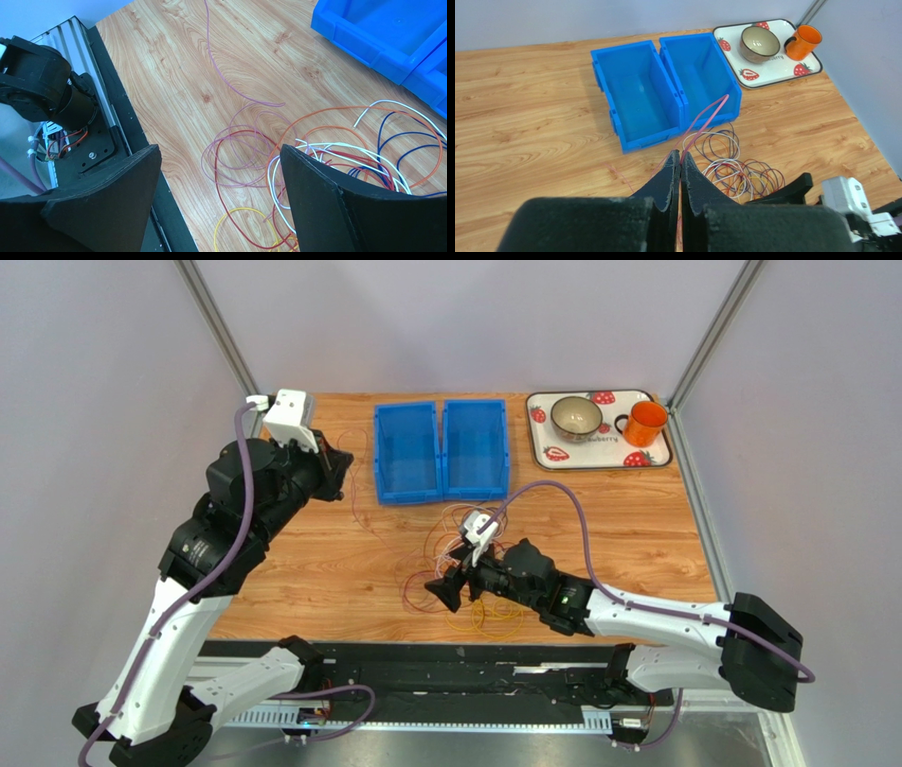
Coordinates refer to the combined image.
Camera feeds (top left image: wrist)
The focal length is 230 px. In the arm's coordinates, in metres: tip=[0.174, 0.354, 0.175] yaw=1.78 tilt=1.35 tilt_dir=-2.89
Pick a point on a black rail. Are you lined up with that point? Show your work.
Black rail: pixel (121, 106)
Going straight down, the gripper lands at: (246, 194)
Offset right in the image ≈ -0.219 m
Offset up in the image ≈ 0.162 m
Image right, in the arm's axes = (cos(yaw), sin(yaw)) = (cos(1.78), sin(1.78)) = (-0.208, 0.978)
Image up, in the arm's axes = (-sin(yaw), cos(yaw)) = (-0.978, -0.208)
Move = offset right × image right + offset up × image up = -0.219 × (-0.208, 0.978) + 0.162 × (-0.978, -0.208) = (-0.113, -0.248) m
Goal = tip + move = (0.174, 0.354) + (-0.113, -0.248) = (0.061, 0.106) m
Length of the move = √((-0.113)² + (-0.248)²) = 0.273 m
Lined up (within 0.02 m)? 0.273 ≥ 0.02, so no
